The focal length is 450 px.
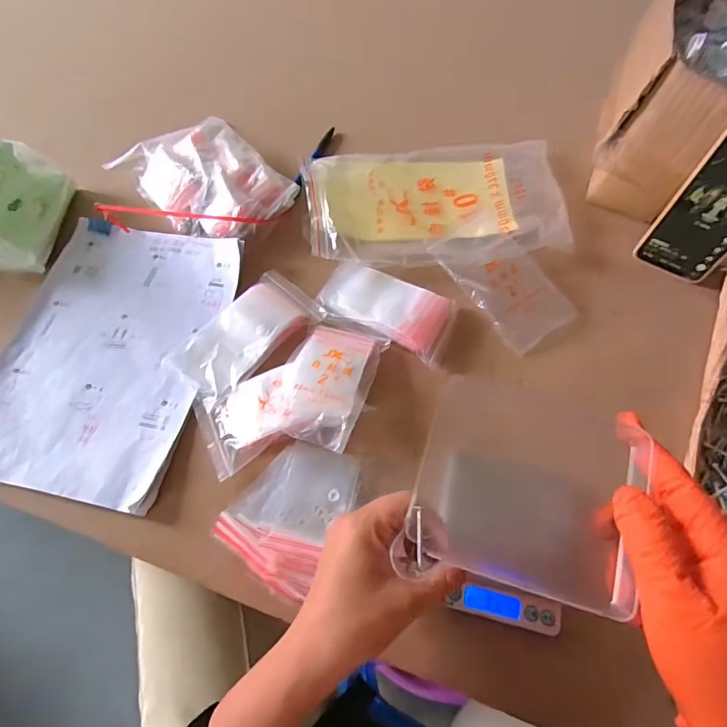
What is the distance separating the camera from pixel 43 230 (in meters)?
0.52

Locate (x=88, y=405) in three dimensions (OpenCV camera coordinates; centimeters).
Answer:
(-27.1, 4.1, 44.6)

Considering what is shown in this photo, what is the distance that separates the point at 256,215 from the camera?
501mm

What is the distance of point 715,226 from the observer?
0.46 metres

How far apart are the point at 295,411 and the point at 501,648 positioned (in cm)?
25.3

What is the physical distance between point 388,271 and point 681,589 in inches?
14.92

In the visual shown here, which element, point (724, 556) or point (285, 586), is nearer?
point (724, 556)

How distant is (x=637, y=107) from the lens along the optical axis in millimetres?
456

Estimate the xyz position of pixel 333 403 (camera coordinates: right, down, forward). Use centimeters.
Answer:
(-2.7, 3.6, 40.6)

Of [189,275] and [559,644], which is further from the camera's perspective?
[189,275]

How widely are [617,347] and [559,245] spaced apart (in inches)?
5.20

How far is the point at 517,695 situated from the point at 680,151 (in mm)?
512

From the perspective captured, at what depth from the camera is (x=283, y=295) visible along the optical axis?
475 mm

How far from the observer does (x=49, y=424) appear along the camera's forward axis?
1.425 ft

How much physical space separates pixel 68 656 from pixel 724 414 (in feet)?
4.81

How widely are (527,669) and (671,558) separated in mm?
182

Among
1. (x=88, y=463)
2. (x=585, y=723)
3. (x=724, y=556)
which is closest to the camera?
(x=724, y=556)

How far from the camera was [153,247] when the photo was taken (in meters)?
0.52

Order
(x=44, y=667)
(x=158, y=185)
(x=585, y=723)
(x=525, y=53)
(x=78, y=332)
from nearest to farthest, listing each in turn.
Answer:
1. (x=585, y=723)
2. (x=78, y=332)
3. (x=158, y=185)
4. (x=525, y=53)
5. (x=44, y=667)

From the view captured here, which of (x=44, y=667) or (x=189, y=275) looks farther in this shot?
(x=44, y=667)

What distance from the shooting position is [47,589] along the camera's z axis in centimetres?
113.1

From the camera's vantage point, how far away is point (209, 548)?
39.0cm

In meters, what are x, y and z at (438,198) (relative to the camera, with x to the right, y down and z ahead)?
(0.094, -0.208, 0.568)
